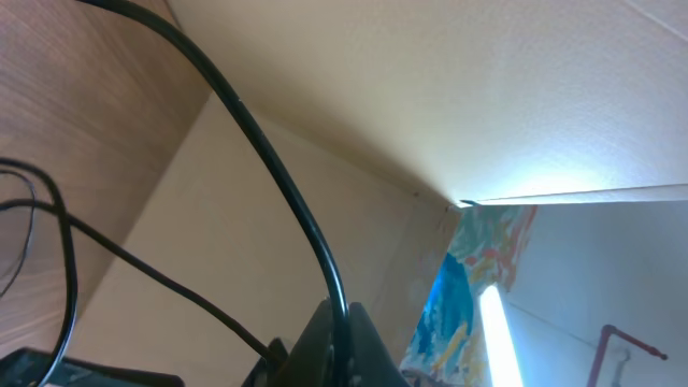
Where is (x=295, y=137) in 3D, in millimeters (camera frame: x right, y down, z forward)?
(-138, -160, 970)

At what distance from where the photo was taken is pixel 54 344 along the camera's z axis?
777mm

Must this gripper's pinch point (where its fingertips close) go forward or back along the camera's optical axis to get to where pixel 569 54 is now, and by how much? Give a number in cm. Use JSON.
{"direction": "forward", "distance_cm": 20.8}

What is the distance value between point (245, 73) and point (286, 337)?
2.158 feet

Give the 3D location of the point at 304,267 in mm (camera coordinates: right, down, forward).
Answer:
(-107, 195, 939)

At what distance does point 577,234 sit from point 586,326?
0.605 metres

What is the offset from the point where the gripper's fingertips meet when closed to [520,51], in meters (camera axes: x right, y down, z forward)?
(0.167, -0.169, 0.231)

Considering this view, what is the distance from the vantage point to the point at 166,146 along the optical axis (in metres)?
0.832

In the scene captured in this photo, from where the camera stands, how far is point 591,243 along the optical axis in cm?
236.6

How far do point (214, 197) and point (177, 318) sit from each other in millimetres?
321

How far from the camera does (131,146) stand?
2.256ft

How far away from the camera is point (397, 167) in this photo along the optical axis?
85.6cm

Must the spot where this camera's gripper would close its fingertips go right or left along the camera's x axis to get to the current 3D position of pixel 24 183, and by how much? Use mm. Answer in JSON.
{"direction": "left", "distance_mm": 440}

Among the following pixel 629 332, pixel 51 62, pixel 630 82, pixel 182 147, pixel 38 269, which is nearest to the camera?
pixel 630 82

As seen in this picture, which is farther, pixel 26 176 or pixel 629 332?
pixel 629 332

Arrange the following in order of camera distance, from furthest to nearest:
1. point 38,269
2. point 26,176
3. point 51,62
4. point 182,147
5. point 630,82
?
point 182,147
point 38,269
point 26,176
point 51,62
point 630,82

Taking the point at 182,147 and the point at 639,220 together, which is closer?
the point at 182,147

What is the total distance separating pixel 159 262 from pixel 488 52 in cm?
87.6

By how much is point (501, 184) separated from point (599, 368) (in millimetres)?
2430

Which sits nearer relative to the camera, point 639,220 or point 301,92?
point 301,92

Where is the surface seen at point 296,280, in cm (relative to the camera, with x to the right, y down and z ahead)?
(-13.0, 22.8, 93.2)

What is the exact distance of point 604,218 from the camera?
239.9 cm

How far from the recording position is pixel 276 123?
970mm

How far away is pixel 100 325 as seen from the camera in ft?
2.791

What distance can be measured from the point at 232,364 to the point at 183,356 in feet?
0.409

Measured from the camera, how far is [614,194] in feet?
1.603

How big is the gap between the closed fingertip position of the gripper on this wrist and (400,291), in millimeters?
922
